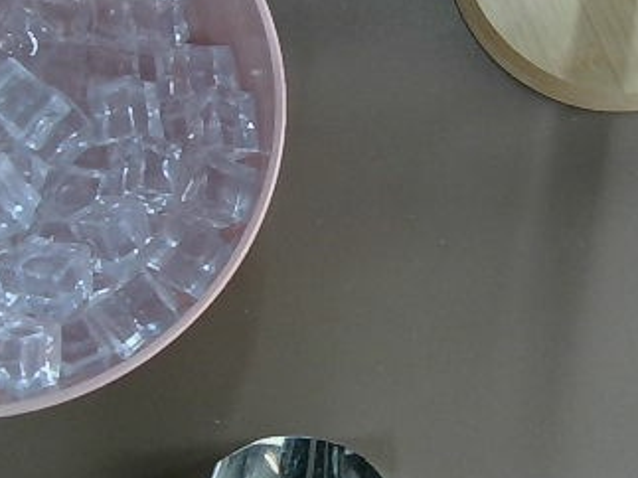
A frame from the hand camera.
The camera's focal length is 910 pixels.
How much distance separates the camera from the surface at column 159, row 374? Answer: 38.2 cm.
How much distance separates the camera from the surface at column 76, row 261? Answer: 33.0 cm.
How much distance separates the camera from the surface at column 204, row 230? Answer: 31.9 cm.
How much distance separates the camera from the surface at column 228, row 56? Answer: 34.0 cm.
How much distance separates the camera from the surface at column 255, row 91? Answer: 31.9 cm.
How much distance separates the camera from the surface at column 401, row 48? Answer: 40.0 cm.
